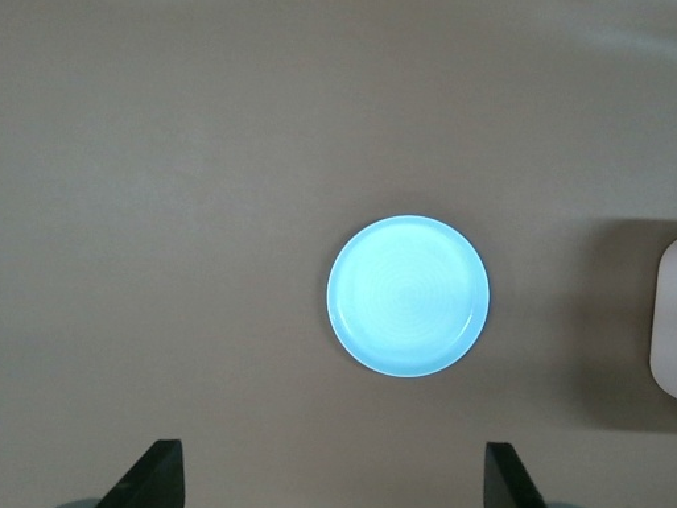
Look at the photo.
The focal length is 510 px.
the depth at the point at x=531, y=381? 23.5 inches
Tell me the distance between the blue plate near x=408, y=296 and the point at x=79, y=91. 17.4 inches
Less than 40 inches from the camera: is that where the blue plate near x=408, y=296 is? Return a boolean. true
What depth does the camera see the point at x=305, y=314 at? 23.7 inches
What's the distance from my viewpoint to the point at x=503, y=279? 23.5 inches
depth from camera for the point at x=577, y=40 23.2 inches
How far are the point at x=305, y=314 and the point at x=314, y=251 from each other? 2.9 inches
Measure the point at x=503, y=279 to the point at x=27, y=504, straight line. 24.6 inches
